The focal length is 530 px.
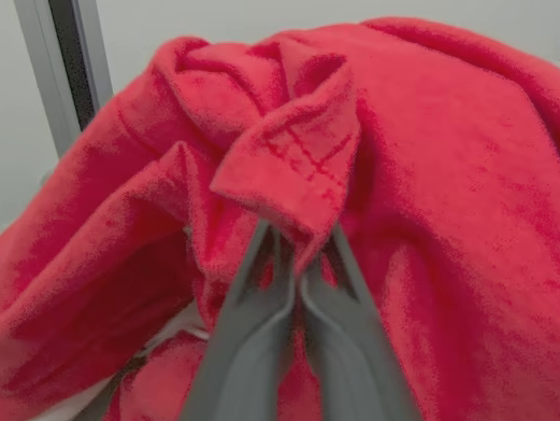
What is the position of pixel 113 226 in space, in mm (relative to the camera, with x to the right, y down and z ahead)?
(-37, 4, 121)

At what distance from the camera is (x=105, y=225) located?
0.397ft

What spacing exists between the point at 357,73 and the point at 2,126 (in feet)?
1.686

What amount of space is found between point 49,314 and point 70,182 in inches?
1.38

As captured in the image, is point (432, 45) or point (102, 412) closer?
point (432, 45)

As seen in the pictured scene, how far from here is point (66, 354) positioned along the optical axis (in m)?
0.155

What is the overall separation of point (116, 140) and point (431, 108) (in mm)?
70

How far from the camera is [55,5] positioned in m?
0.529

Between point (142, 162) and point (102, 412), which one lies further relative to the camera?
point (102, 412)

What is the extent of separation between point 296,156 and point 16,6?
1.670 ft

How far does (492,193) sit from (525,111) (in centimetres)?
2.1

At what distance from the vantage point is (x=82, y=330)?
15.0cm

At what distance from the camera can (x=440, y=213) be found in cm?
9.8

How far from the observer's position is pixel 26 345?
5.58 inches

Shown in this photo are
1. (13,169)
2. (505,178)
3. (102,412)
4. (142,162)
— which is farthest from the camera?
(13,169)

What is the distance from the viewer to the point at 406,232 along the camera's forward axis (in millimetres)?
101

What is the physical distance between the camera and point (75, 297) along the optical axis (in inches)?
5.32

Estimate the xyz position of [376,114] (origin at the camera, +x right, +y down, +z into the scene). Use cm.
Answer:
(2.0, -2.0, 10.8)

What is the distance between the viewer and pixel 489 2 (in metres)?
0.860

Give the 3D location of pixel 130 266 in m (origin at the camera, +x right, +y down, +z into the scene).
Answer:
(-0.038, 0.014, 0.138)

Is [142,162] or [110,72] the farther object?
[110,72]

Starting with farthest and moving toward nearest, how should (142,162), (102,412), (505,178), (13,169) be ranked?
(13,169), (102,412), (142,162), (505,178)

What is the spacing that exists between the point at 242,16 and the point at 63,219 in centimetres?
55.3
